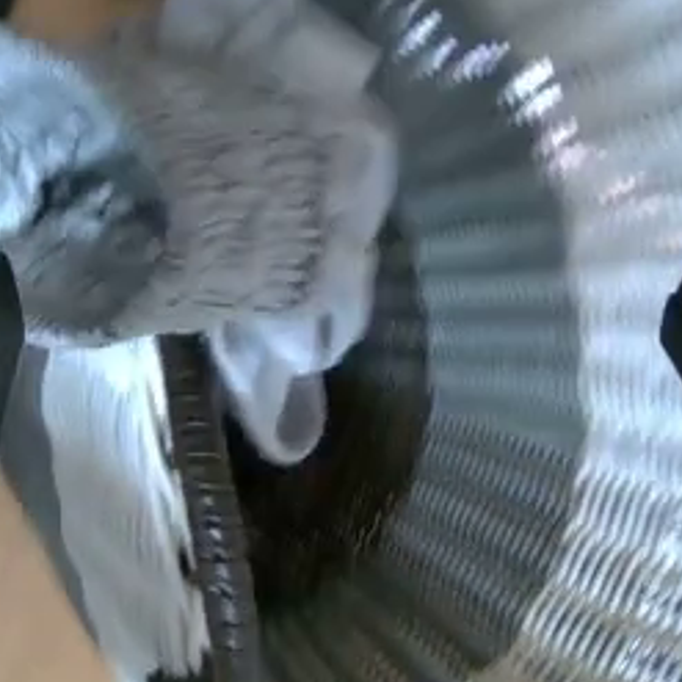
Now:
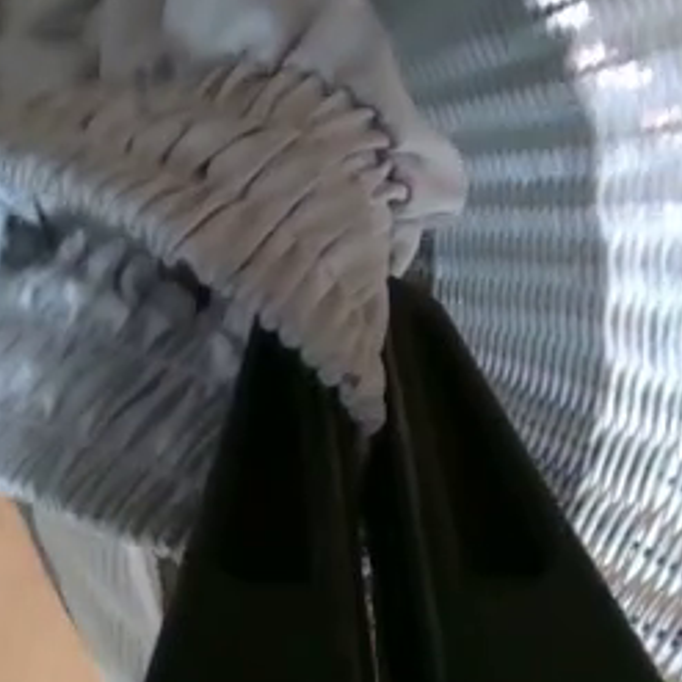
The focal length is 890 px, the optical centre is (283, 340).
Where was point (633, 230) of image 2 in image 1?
[601, 290]
